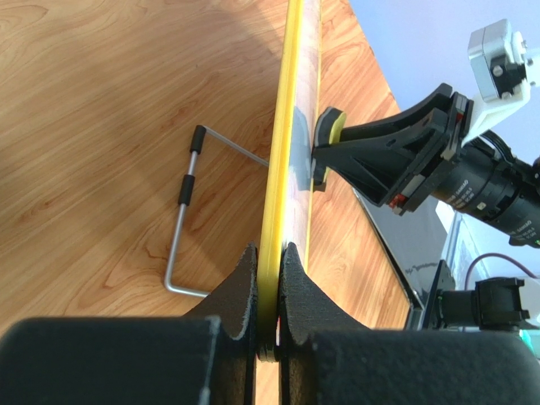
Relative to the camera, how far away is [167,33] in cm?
34.3

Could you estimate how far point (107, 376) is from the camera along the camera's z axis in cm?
3.1

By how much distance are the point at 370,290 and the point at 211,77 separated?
1.153 feet

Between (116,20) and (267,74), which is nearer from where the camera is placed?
(116,20)

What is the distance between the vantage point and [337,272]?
18.18 inches

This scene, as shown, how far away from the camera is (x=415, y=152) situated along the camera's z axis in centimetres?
28.6

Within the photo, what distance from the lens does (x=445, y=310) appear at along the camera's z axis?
0.62 meters

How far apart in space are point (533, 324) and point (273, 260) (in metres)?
0.58

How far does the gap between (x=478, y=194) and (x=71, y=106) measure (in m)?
0.32

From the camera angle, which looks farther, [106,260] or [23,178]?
[106,260]

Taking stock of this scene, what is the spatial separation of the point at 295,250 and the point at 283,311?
56 mm

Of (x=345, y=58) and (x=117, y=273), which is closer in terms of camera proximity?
(x=117, y=273)

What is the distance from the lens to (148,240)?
11.27 inches

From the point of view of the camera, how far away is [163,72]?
0.33m

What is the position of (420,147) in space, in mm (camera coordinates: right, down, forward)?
(116, -42, 282)

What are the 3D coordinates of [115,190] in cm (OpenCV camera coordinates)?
(-11.7, -0.9, 27.6)

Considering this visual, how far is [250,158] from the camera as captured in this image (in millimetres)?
387

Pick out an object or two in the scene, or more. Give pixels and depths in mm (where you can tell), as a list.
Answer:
- eraser (327, 135): 329 mm
- wire stand (186, 191)
